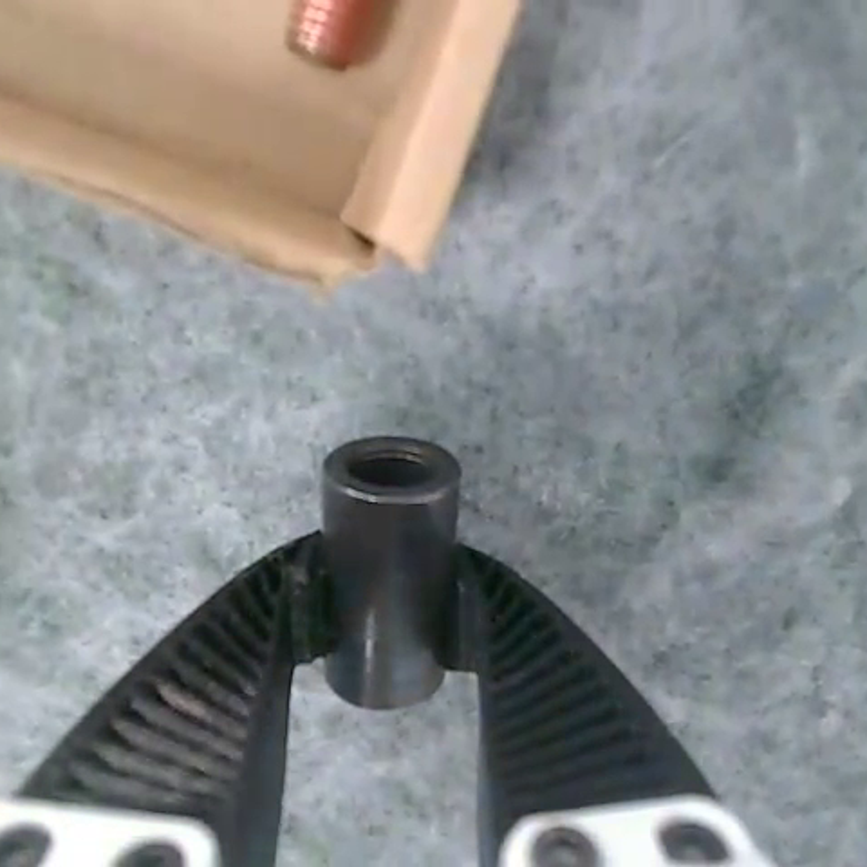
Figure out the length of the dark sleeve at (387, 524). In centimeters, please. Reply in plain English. The maximum extent of the dark sleeve at (387, 524) is roughly 3.8 centimeters.
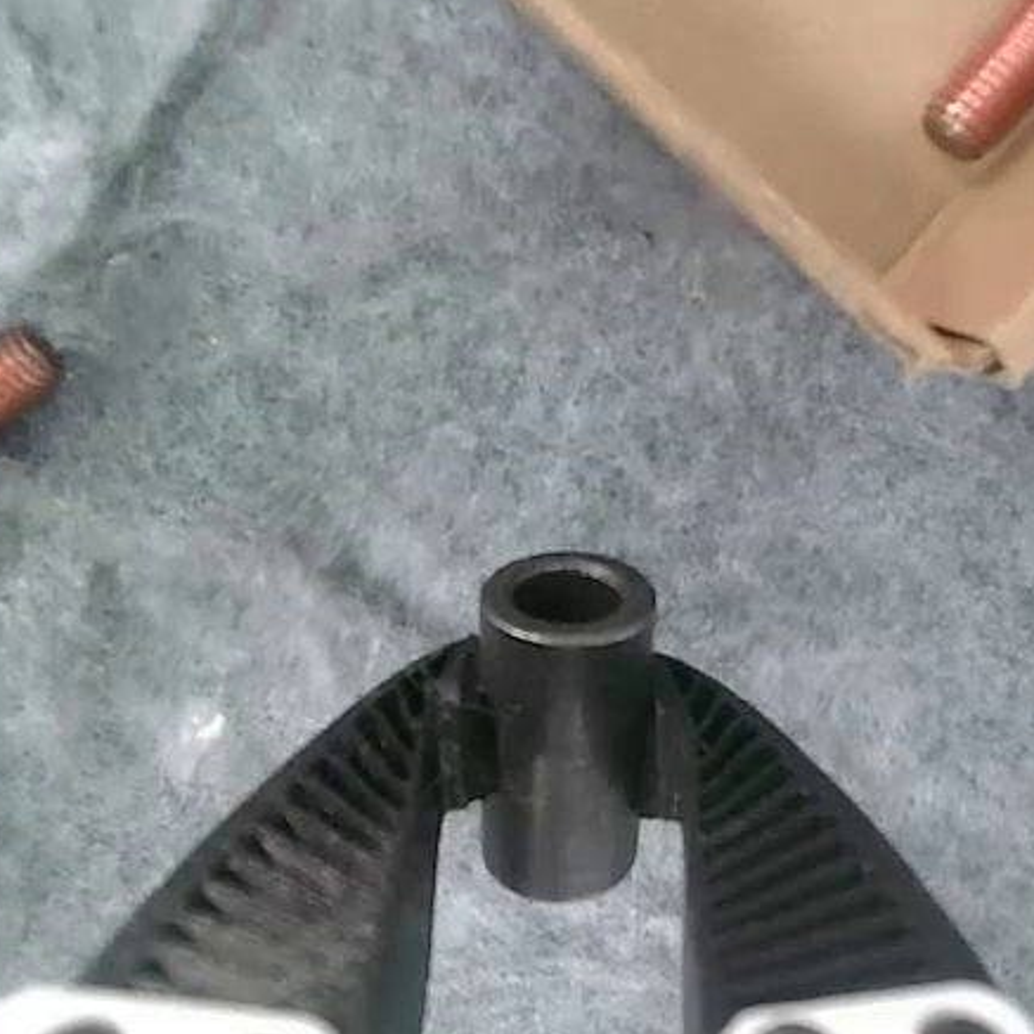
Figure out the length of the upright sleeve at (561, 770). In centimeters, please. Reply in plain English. The maximum extent of the upright sleeve at (561, 770) is roughly 3.9 centimeters.
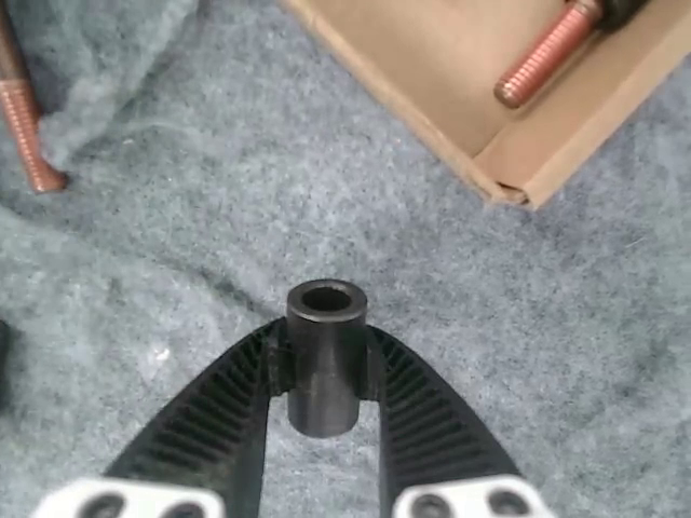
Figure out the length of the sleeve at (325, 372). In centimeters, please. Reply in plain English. The maximum extent of the sleeve at (325, 372) is roughly 3.9 centimeters.
